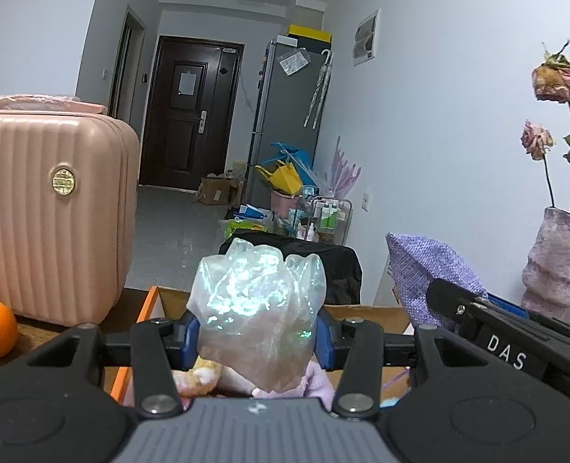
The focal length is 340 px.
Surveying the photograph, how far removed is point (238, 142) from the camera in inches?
174.55

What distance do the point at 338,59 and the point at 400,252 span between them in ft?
8.856

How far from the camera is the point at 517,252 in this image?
769 millimetres

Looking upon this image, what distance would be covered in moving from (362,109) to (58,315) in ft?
6.508

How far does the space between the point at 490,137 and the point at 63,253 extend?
3.674 feet

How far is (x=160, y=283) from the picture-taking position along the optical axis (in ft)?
6.666

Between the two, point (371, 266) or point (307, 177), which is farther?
point (307, 177)

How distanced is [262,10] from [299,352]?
4.540 metres

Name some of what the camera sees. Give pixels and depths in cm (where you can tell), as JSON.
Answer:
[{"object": "cloth", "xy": [422, 273], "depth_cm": 19.1}, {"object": "pink ribbed suitcase", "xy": [17, 210], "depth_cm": 25.1}, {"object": "orange-sided cardboard box", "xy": [152, 305], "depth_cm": 30.3}, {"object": "crumpled clear plastic bag", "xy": [257, 305]}]

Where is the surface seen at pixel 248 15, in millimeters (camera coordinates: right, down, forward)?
(-431, -2836, 3759)

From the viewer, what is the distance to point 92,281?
293 mm

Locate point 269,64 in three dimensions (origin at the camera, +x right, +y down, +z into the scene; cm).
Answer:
(-11.0, -140.1, 259.0)

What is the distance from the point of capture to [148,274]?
6.939ft

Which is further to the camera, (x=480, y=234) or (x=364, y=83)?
(x=364, y=83)

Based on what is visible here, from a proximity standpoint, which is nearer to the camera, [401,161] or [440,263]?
[440,263]

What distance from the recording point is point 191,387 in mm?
220

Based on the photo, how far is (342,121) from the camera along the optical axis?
7.497 ft

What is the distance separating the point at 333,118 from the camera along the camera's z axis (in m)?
2.492
